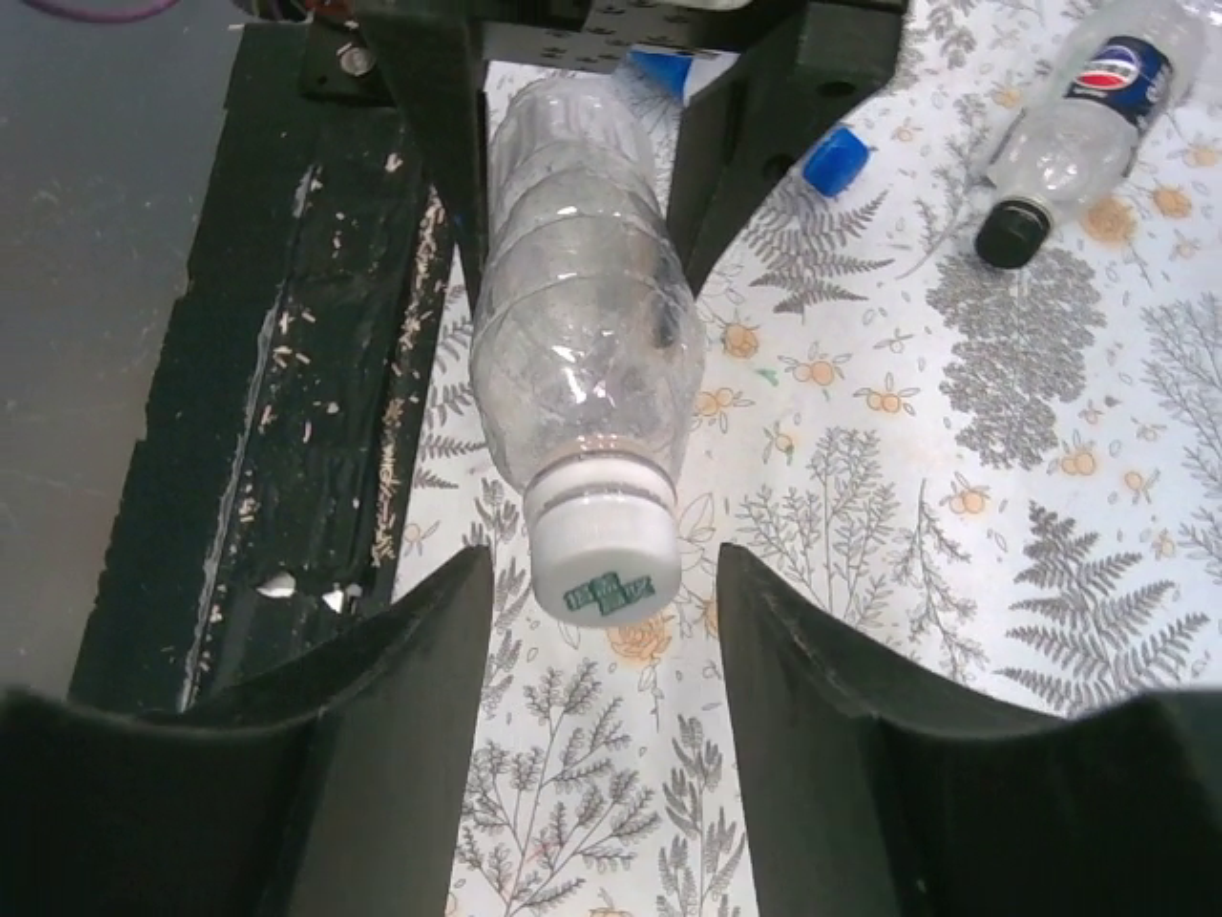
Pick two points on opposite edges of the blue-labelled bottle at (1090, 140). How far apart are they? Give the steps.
Physical span ≈ 5.8 cm
Edge pixels: (1032, 98), (1129, 168)
Apparent span = √((1129 − 1032)² + (168 − 98)²) = 120 px
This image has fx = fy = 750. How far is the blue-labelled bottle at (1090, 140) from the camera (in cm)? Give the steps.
Depth = focal length × physical span / apparent span = 750 × 5.8 / 120 = 36.2 cm
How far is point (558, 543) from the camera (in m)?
0.139
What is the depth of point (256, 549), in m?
0.358
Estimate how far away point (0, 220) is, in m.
0.414
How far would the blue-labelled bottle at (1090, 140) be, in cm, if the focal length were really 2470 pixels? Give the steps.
Depth = focal length × physical span / apparent span = 2470 × 5.8 / 120 = 119.4 cm
